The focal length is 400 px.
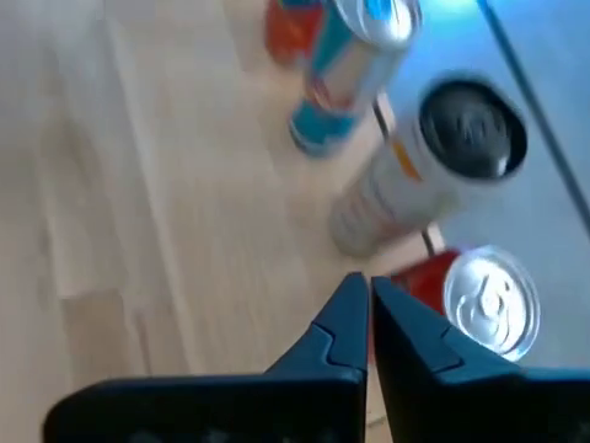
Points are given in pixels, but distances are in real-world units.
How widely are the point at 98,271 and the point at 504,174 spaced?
0.286 meters

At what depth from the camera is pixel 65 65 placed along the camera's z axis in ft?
1.182

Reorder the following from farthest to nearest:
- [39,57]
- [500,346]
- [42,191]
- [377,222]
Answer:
1. [39,57]
2. [42,191]
3. [377,222]
4. [500,346]

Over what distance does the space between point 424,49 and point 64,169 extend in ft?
5.172

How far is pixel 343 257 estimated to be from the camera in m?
0.307

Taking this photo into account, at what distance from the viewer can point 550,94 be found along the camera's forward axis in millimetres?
1642

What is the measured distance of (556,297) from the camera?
4.377ft

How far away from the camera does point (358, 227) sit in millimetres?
256

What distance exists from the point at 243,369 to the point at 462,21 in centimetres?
187.7

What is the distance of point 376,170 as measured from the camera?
0.214 meters

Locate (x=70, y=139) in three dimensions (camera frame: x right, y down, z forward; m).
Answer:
(-0.178, -0.065, 0.342)

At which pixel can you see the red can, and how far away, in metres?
(486,302), 0.180 metres

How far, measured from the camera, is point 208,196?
0.304 m

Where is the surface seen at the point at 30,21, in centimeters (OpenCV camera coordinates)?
(-22.3, -17.0, 36.7)

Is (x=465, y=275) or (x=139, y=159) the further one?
(x=139, y=159)

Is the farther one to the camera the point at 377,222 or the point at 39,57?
the point at 39,57

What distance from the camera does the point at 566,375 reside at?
0.035 m

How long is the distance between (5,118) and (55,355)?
7.38 inches
